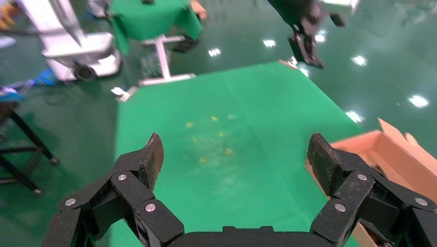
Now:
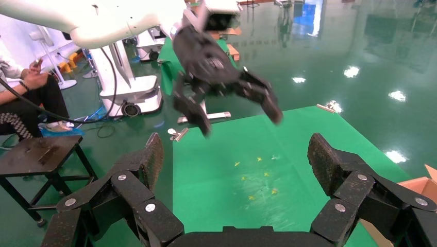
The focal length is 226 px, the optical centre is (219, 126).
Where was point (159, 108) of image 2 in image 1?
[118, 70]
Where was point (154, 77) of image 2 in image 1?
[109, 35]
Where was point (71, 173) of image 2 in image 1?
[15, 144]
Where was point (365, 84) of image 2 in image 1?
[331, 46]
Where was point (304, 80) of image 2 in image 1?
[273, 41]
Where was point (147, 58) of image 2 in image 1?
[102, 13]
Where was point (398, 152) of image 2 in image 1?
[355, 111]
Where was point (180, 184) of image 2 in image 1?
[123, 149]
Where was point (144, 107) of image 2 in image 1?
[99, 69]
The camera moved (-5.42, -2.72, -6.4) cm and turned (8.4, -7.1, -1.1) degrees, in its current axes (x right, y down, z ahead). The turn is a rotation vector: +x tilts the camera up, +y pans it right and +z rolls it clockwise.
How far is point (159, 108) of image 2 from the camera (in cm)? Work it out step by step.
Same point in image 1: (118, 70)
Lens distortion: small
Without the rotation = (118, 70) rotated by (-8.4, 7.1, 1.1) degrees = (153, 104)
Disparity in x = 153 − 159 = -6 px, too small to triangulate
Depth by eye ≈ 232.9 cm
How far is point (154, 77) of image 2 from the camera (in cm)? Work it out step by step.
Same point in image 1: (109, 35)
Lens distortion: small
Without the rotation = (109, 35) rotated by (-8.4, 7.1, 1.1) degrees = (147, 73)
Disparity in x = 147 − 154 = -7 px, too small to triangulate
Depth by eye ≈ 235.3 cm
